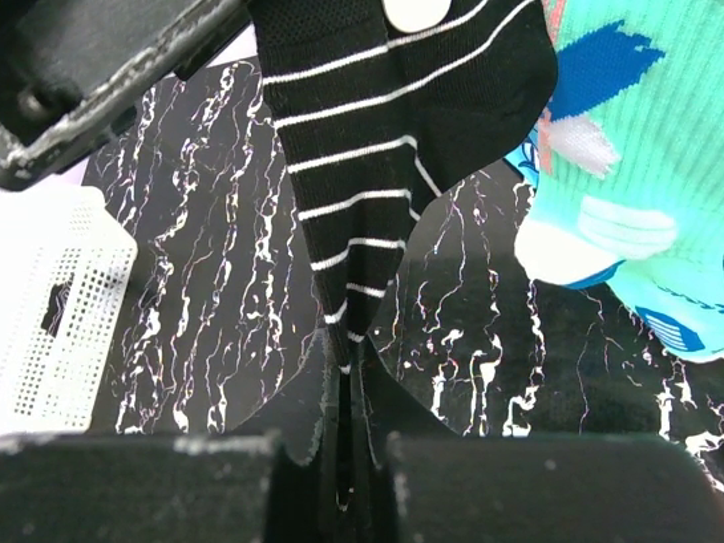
the point at [128, 501] depth value (cm):
3.1
estimated depth of the point at [149, 375] (cm):
65.9
the point at [55, 67] z distance from camera (cm):
9.5
the point at [55, 67] to the point at [344, 25] straight line (cm):
5.5
